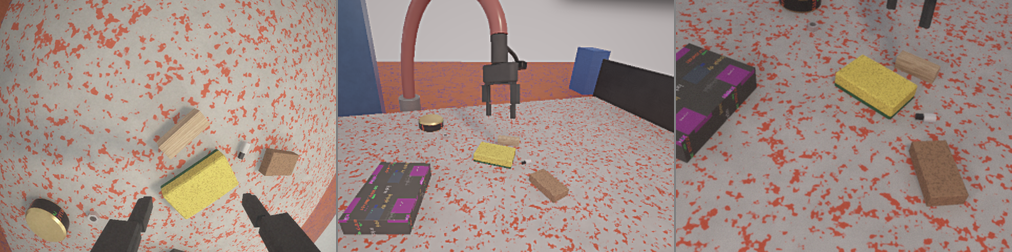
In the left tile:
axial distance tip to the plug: 5 inches
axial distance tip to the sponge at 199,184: 4 inches
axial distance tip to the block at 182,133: 3 inches
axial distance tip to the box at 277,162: 5 inches
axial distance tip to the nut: 3 inches
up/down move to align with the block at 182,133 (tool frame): up 2 inches
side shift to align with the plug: right 3 inches
